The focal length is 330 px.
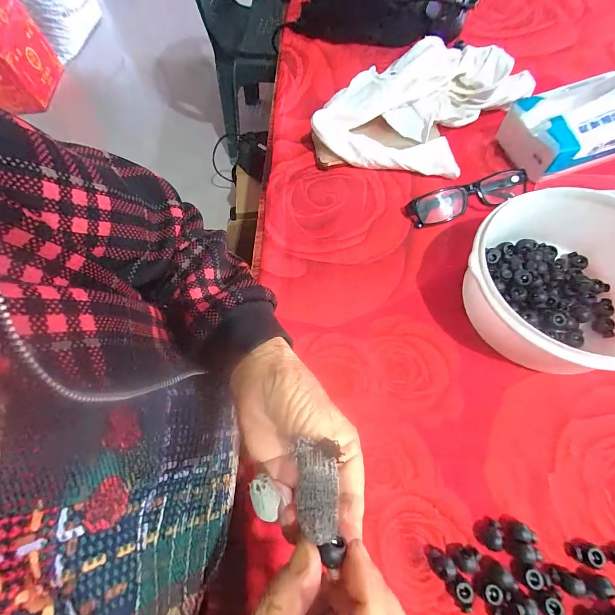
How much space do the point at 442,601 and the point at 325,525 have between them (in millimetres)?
164

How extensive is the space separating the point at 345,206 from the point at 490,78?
0.246m

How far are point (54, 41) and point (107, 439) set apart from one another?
1940 millimetres

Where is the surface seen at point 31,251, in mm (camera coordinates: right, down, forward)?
(-139, -28, 164)

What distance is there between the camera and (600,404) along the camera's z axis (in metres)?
0.288

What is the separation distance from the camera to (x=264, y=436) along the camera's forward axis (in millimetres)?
224

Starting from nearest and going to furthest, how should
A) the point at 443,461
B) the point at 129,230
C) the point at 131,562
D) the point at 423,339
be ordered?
the point at 131,562 → the point at 129,230 → the point at 443,461 → the point at 423,339

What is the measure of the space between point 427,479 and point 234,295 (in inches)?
8.71

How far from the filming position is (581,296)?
31.7 centimetres

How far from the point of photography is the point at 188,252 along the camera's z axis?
27.2 centimetres

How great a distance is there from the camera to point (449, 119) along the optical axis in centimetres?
42.4

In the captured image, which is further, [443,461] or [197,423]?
[443,461]

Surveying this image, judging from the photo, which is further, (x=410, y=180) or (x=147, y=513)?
(x=410, y=180)

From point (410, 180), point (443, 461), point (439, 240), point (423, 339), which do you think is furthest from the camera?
point (410, 180)

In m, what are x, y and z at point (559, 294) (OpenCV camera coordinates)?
(0.243, -0.012, 0.314)

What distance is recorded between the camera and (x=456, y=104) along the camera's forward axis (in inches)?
16.95

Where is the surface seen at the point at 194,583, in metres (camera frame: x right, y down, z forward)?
(-0.076, 0.187, 0.220)

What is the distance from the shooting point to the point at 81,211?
0.195 m

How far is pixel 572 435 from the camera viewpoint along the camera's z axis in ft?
0.911

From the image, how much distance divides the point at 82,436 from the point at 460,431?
0.280 metres

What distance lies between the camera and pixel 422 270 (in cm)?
35.9

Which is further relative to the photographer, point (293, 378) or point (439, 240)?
point (439, 240)

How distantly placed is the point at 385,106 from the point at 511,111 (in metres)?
0.149
